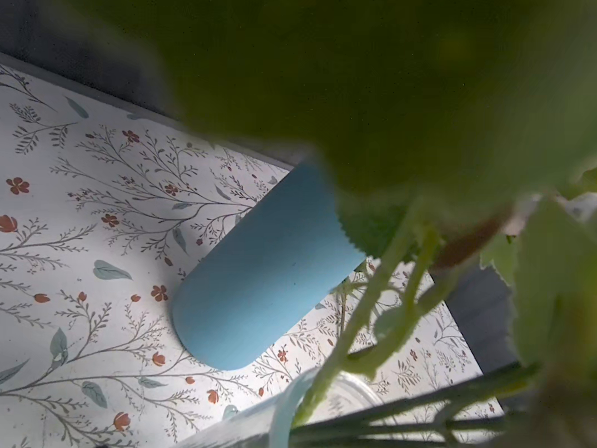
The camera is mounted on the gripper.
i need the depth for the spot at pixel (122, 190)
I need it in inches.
It's roughly 15.2 in from the lens.
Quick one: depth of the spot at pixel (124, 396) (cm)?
Approximately 27.2 cm.
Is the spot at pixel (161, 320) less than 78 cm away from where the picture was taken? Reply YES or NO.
YES.
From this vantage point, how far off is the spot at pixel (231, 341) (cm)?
30.4 cm or so.
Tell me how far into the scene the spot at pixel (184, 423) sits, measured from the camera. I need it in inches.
11.4 in, roughly.
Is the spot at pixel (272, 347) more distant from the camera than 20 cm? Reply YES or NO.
YES.
